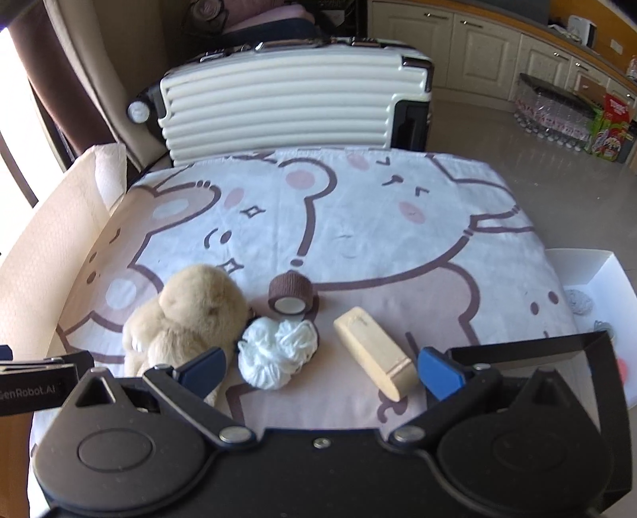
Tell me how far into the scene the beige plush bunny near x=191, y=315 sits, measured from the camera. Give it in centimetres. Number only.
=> 23.1
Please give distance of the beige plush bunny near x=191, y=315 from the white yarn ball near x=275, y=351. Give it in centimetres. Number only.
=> 7.7
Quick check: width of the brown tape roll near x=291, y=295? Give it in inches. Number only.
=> 1.8
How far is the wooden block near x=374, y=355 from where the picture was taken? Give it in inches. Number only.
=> 9.2
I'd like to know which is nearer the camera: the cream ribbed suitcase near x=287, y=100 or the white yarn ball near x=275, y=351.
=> white yarn ball
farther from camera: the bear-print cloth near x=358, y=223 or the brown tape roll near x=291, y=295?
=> bear-print cloth
